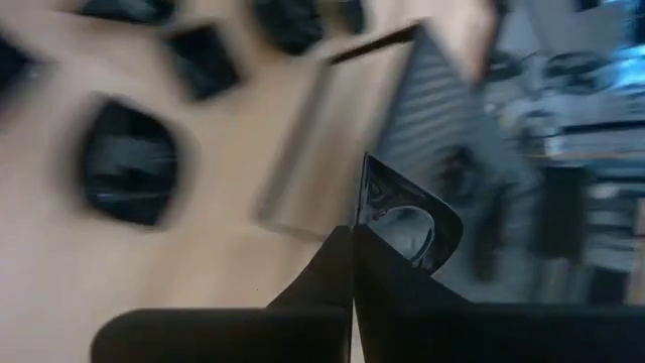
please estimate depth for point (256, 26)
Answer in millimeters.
331 millimeters.
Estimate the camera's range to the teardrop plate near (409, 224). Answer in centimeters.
14.0 centimeters.
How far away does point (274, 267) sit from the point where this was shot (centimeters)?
36.0 centimeters.
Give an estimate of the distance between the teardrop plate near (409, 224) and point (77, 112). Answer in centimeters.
25.7 centimeters.
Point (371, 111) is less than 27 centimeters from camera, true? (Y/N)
N.
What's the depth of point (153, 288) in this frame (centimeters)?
28.5 centimeters.
